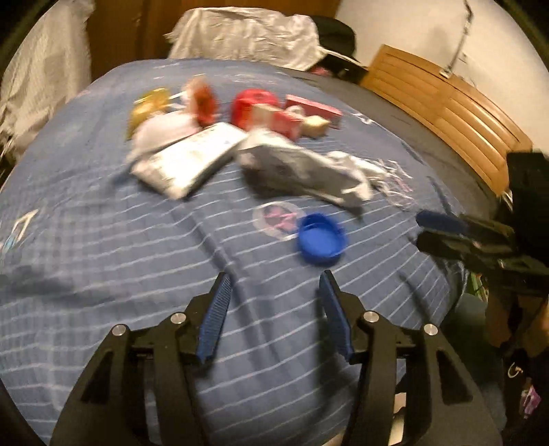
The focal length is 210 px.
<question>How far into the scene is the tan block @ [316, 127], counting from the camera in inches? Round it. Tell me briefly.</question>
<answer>Depth: 12 inches.</answer>
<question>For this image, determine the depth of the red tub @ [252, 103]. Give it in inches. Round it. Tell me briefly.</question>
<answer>About 10 inches from the camera.</answer>
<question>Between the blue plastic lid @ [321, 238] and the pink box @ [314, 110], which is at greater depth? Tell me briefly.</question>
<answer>The more distant is the pink box.</answer>
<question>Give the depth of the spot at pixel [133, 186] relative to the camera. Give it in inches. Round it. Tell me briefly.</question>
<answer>Approximately 6 inches.</answer>
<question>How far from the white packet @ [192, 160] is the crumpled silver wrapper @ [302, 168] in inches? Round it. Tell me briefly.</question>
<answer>Estimated: 4 inches.</answer>
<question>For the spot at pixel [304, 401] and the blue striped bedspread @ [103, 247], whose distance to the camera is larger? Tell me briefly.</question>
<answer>The blue striped bedspread @ [103, 247] lies farther out.</answer>
